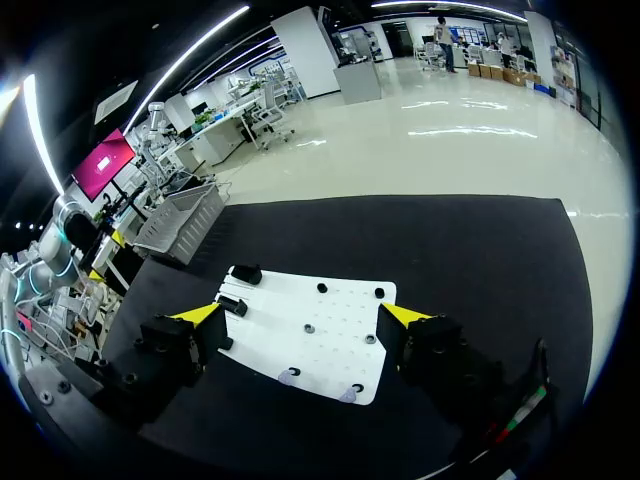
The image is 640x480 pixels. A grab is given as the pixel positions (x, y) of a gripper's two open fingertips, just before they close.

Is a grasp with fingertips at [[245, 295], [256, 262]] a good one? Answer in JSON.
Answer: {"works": true}

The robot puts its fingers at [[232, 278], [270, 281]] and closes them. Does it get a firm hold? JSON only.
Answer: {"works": true}

